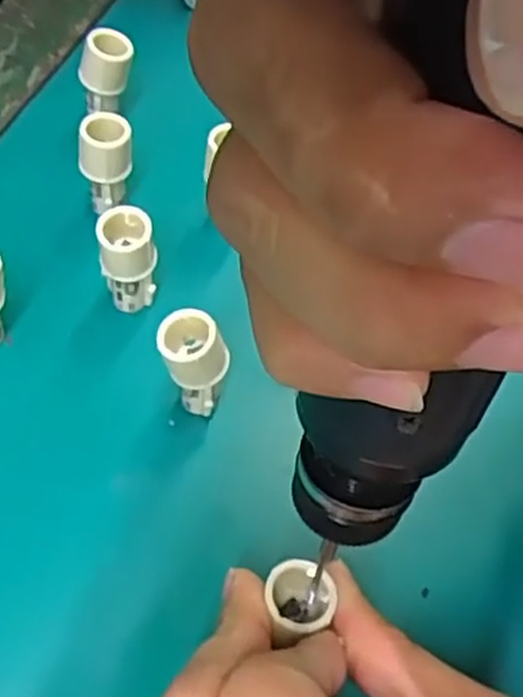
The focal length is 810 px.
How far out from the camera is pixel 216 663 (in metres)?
0.185

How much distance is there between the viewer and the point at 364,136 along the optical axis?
86 mm

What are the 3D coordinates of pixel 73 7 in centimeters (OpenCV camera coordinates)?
(-9.6, -17.3, 40.6)

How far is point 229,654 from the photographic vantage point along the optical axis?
0.188 metres

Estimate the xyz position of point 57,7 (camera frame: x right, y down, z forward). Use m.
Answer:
(-0.104, -0.173, 0.407)

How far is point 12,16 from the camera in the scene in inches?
15.70

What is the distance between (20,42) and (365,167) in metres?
0.351

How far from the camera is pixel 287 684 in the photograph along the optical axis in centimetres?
16.9

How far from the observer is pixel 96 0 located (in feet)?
1.345

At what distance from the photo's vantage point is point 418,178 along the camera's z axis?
87 mm

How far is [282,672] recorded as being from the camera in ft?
0.565

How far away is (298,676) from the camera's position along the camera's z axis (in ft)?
0.565

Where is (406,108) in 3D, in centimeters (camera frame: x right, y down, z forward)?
(1.5, -2.5, 8.6)
